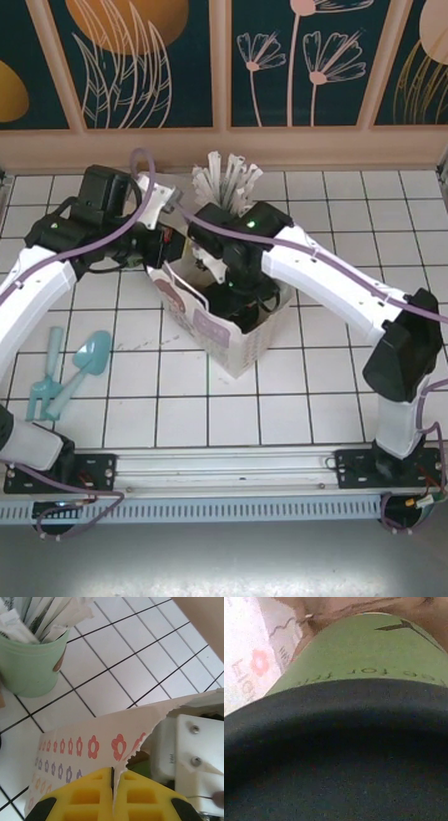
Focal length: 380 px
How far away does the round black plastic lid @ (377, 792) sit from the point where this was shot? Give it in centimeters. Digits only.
5.7
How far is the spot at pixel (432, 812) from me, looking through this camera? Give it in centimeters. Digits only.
5.5
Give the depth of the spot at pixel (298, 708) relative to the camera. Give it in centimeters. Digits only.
6.2
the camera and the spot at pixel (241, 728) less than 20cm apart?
yes
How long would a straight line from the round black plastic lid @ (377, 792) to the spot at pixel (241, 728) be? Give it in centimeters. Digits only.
2.4
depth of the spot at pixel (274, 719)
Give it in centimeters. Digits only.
6.2
